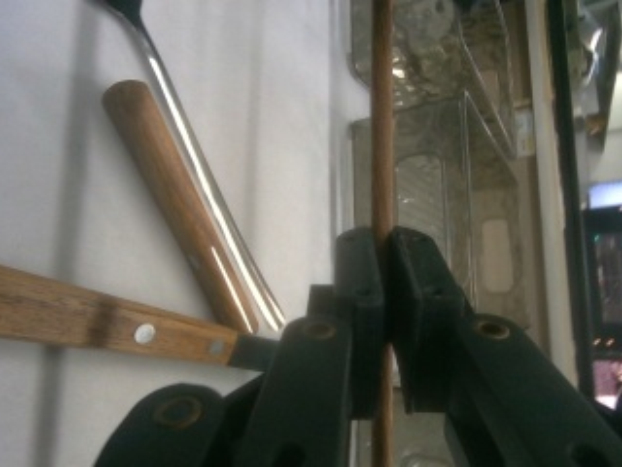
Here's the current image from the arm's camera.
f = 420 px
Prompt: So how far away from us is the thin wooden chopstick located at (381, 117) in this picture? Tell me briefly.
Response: About 93 mm from the camera.

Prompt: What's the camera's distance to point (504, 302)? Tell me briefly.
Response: I'd estimate 449 mm.

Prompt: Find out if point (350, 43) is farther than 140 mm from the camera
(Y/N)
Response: Y

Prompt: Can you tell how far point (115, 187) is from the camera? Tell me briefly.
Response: Somewhere near 138 mm.

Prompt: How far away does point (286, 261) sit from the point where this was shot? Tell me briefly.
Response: The depth is 210 mm.

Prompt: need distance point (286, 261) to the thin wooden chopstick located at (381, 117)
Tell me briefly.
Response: Close to 126 mm.

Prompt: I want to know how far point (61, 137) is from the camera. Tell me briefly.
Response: Roughly 125 mm.

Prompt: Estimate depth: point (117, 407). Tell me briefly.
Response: That's 132 mm.

